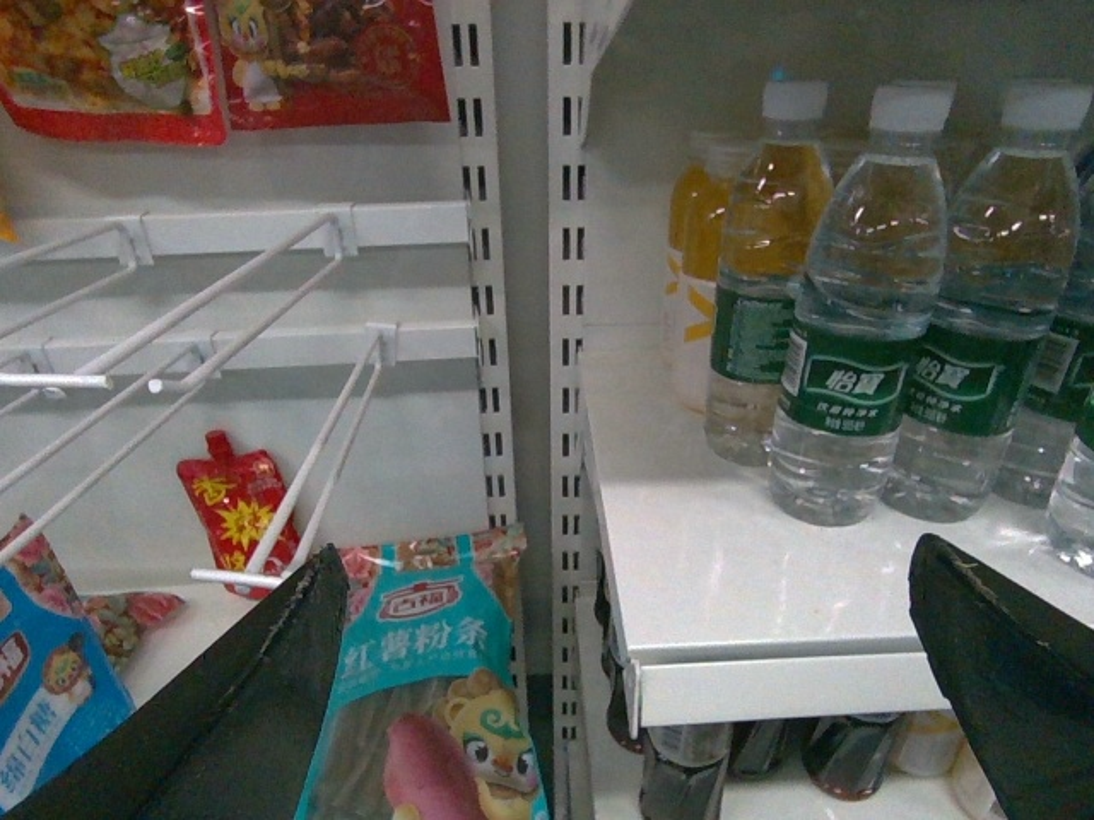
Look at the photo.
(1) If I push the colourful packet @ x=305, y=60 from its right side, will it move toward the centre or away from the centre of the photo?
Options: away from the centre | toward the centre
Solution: away from the centre
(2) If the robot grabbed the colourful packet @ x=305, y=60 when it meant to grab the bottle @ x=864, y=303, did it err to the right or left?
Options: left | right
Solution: left
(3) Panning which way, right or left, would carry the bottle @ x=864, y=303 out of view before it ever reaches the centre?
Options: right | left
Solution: left
